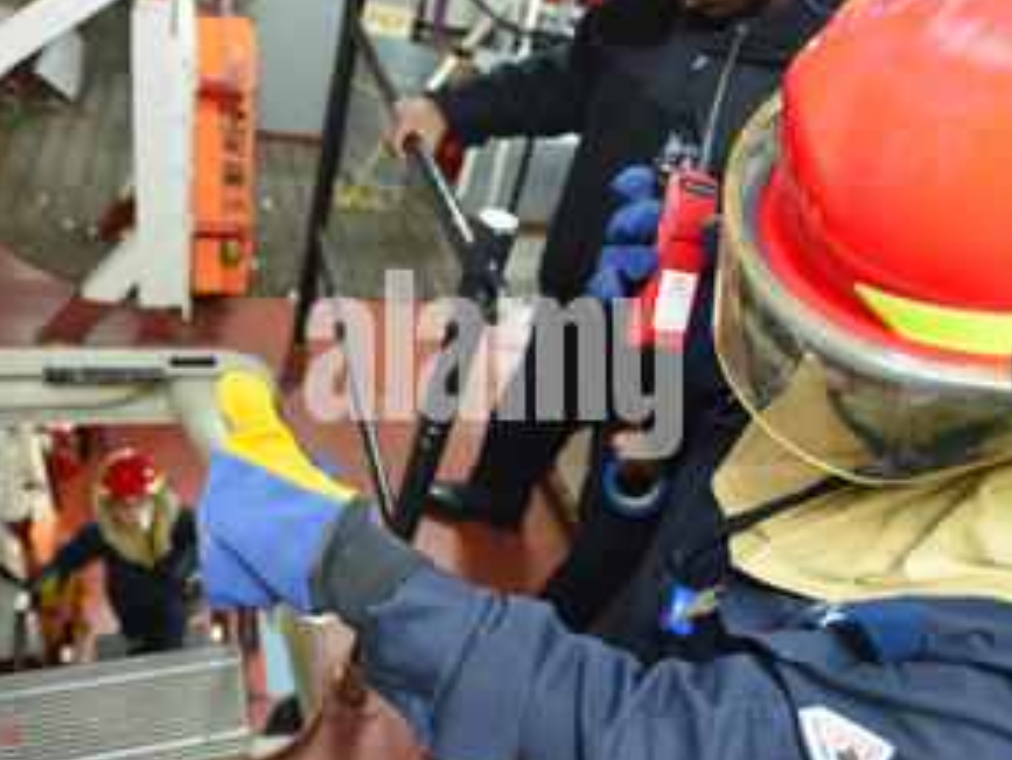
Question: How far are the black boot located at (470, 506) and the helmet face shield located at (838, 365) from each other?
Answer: 3 ft

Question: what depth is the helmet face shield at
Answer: 2 ft

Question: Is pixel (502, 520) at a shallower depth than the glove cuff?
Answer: No

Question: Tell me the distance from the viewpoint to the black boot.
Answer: 5 ft

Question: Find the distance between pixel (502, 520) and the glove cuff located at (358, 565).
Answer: 3 ft

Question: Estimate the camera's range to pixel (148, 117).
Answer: 5 ft

